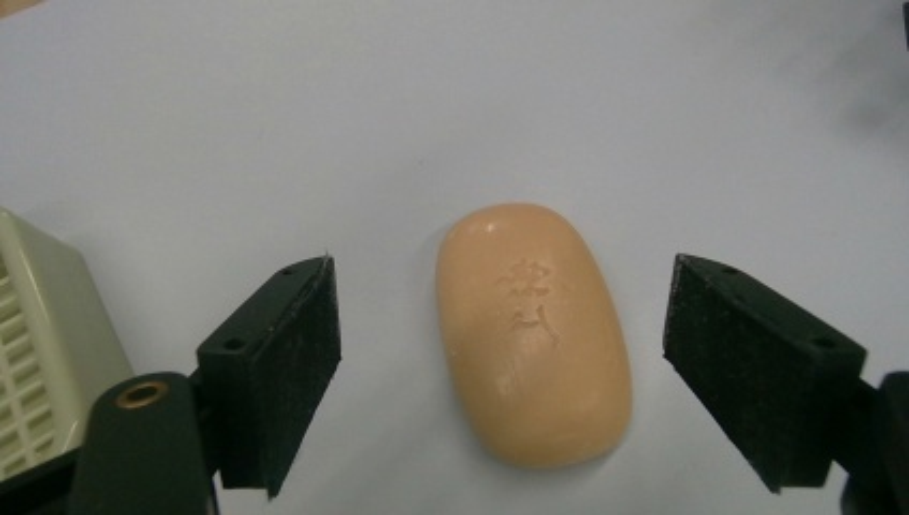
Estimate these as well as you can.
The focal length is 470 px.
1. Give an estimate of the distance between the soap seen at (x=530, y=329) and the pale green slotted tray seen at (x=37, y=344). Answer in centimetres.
My estimate is 15.1 cm.
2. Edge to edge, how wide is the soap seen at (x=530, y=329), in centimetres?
Close to 5.7 cm.
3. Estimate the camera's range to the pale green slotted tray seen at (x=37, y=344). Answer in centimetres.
14.1 cm from the camera.
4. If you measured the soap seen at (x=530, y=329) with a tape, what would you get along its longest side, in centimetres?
Somewhere around 8.9 cm.
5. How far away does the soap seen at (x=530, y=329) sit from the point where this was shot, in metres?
I'd estimate 0.145 m.
